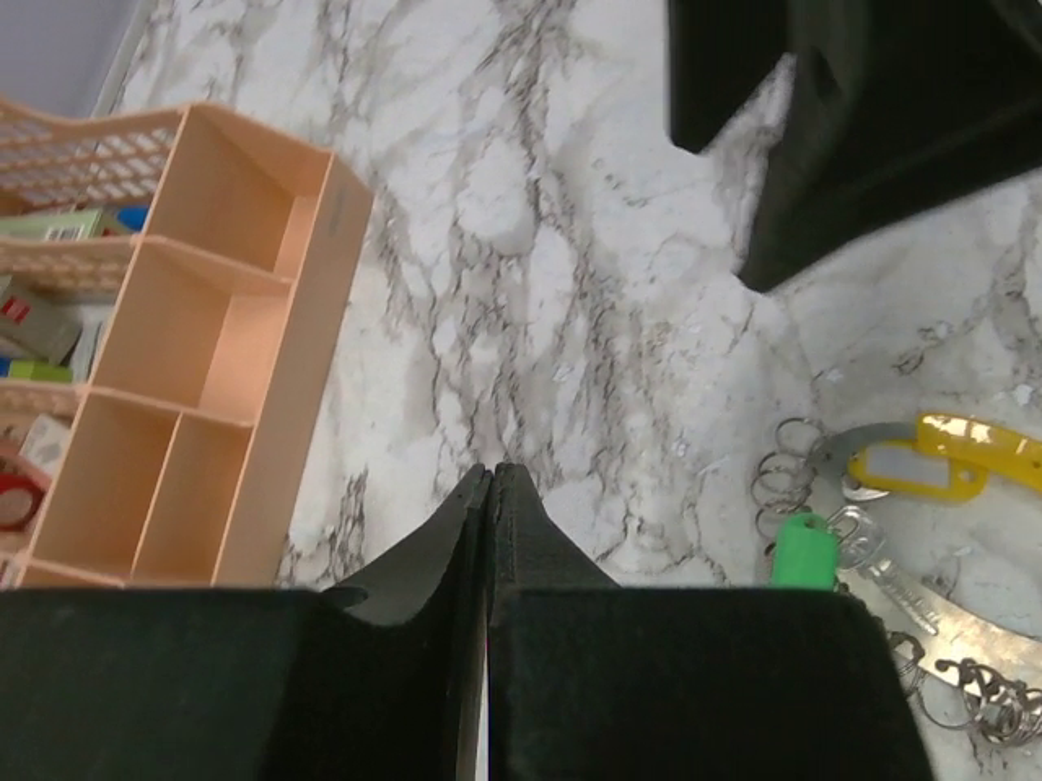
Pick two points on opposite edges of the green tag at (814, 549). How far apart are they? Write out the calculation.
Physical size ≈ 2.3 cm
Edge pixels: (774, 546), (839, 551)
Size in the image = √((839 - 774)² + (551 - 546)²) = 65 px
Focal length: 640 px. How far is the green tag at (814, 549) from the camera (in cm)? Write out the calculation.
Distance from the camera = focal length · physical size / size in the image = 640 · 2.3 / 65 = 22.6 cm
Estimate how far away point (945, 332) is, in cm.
26.5
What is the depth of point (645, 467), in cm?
29.0
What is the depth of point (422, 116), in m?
0.403
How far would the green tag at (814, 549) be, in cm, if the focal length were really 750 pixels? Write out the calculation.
Distance from the camera = focal length · physical size / size in the image = 750 · 2.3 / 65 = 26.5 cm
